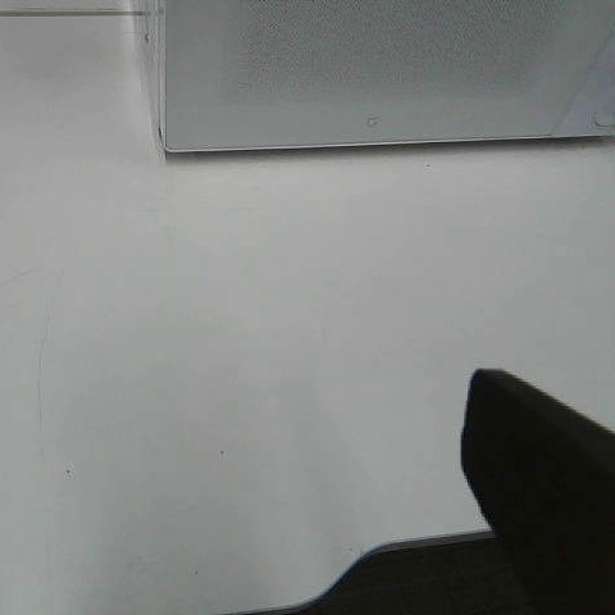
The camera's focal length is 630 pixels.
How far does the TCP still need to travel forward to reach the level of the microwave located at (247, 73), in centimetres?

39.5 cm.

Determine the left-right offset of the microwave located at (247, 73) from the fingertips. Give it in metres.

Something like 0.030 m to the right.

